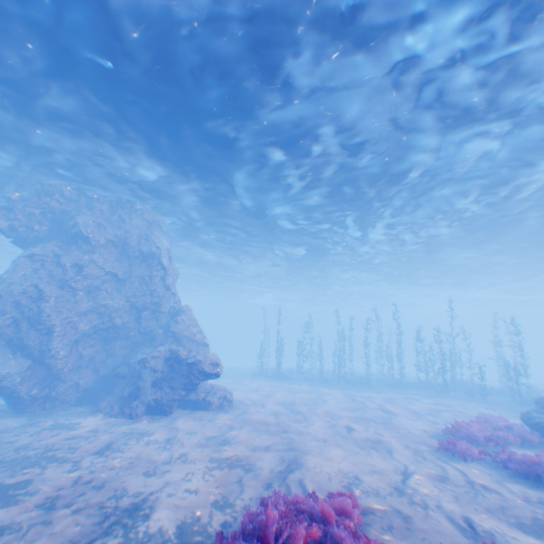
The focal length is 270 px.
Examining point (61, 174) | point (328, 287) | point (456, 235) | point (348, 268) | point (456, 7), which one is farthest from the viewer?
point (328, 287)

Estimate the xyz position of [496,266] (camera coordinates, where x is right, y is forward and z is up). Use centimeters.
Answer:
(2450, 2964, 60)

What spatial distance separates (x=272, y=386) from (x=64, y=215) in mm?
19828

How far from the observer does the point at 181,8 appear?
7871 millimetres

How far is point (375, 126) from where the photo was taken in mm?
11719

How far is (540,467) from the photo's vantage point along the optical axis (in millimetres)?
7715

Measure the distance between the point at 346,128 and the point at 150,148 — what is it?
948 cm

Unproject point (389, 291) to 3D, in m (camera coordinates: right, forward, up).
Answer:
(19.10, 44.12, -3.10)

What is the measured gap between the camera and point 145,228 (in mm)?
19266

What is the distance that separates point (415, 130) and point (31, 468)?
58.1 ft

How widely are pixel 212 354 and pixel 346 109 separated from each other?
12920mm

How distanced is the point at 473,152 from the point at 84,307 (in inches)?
849

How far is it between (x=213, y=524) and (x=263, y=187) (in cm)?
1515

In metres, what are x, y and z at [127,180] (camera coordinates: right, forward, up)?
(-8.72, 16.47, 5.53)

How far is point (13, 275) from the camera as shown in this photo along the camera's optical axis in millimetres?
13844

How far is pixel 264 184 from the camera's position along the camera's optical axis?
16328 millimetres

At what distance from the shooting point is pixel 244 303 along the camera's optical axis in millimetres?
63156

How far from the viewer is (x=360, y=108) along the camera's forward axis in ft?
35.7

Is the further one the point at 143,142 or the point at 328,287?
the point at 328,287

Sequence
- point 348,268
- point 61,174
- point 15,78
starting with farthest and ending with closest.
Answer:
point 348,268 → point 61,174 → point 15,78

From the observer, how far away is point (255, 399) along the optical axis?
17.5 m

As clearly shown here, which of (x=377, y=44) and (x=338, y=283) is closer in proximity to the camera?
(x=377, y=44)

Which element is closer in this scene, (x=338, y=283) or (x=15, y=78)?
(x=15, y=78)
